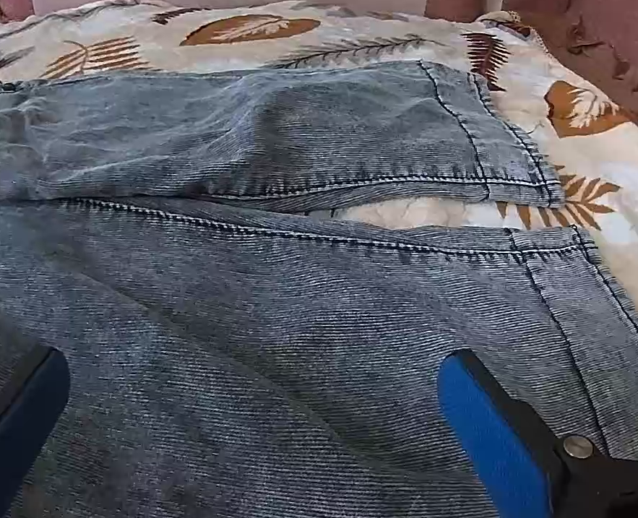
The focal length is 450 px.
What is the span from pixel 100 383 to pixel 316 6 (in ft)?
1.843

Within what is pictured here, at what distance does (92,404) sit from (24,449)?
0.066 metres

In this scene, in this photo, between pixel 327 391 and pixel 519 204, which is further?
pixel 519 204

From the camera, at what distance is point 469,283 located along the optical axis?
200 mm

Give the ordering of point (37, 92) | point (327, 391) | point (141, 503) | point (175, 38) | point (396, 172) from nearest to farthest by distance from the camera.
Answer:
point (141, 503) → point (327, 391) → point (396, 172) → point (37, 92) → point (175, 38)

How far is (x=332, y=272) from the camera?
19.9 cm

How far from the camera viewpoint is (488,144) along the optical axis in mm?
273

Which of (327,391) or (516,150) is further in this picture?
(516,150)

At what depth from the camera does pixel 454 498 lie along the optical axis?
0.418 feet

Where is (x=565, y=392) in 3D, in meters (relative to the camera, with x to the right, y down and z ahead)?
(0.103, 0.056, 0.159)

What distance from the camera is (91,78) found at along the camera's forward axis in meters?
0.311

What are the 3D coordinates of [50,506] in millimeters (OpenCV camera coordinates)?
(-78, 80, 104)

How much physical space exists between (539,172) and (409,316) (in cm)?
15.8

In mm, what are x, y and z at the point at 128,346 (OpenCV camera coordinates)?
(-68, 33, 148)

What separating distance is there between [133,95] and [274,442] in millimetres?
272

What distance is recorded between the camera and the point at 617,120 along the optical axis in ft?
1.189

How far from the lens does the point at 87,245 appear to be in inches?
7.31

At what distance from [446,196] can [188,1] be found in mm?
511

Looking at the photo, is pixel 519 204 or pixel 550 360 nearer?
pixel 550 360

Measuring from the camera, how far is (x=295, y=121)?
0.243m

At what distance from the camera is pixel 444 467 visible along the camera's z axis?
13.8 centimetres

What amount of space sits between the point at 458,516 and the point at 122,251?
0.174m

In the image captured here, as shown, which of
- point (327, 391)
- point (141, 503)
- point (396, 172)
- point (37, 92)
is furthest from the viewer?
point (37, 92)
